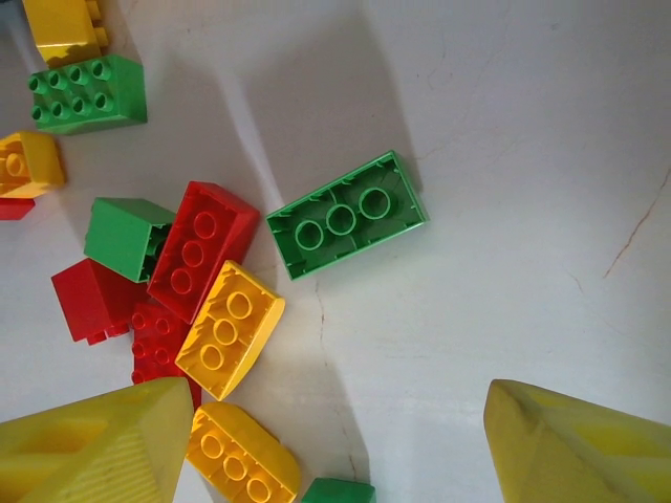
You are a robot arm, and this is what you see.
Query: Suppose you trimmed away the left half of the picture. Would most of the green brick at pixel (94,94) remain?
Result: no
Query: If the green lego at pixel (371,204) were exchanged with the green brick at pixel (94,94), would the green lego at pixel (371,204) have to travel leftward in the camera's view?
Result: yes
